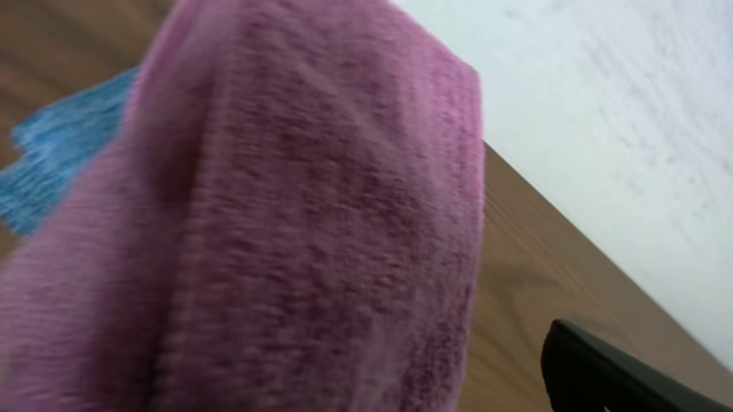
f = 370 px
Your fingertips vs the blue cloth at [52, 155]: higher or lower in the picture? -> lower
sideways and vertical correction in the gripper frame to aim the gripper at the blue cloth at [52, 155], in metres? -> 0.116 m to the left, 0.030 m up
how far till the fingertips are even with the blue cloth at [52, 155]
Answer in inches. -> about 2.3 in
